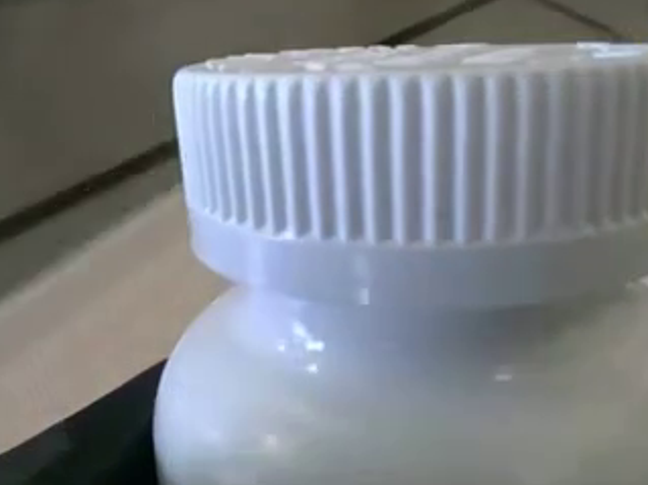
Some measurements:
dist the point at (248, 5) to the white pill bottle seen at (445, 370) = 3001 mm.
farther item, the point at (206, 31) vs the point at (70, 457) = The point at (206, 31).
viewer distance to the point at (200, 19) = 2769 mm.
depth diff the point at (248, 5) - the point at (332, 406) = 2797 mm.
the point at (70, 457) ↔ the point at (332, 406) distance = 28 mm.
the white pill bottle seen at (445, 370) depth (from camera) = 59 mm.
Euclidean the point at (358, 348)–the point at (33, 252) = 1958 mm.
